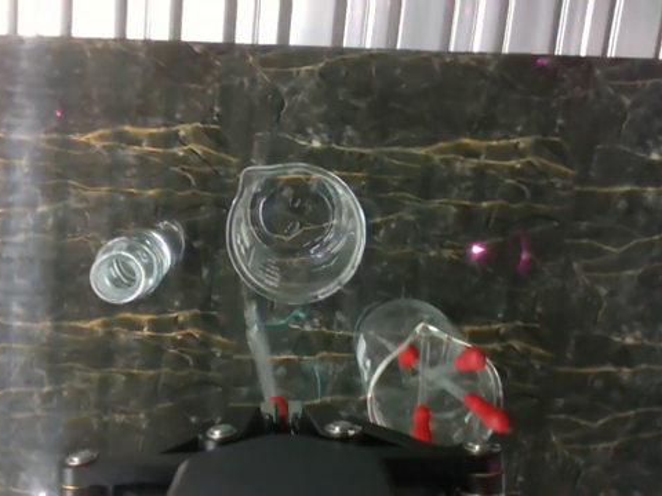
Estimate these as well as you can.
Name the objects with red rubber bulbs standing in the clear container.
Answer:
Droppers
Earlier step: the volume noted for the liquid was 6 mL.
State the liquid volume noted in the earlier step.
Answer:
The volume noted was 6 mL.
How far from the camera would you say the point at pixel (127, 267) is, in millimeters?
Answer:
approx. 405 mm
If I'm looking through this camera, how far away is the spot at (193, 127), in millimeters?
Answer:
approx. 457 mm
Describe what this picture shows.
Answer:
A black gripper holds a red-tipped dropper over a dark marbled surface with a small glass vial, a clear beaker, and another beaker holding several red-topped droppers.
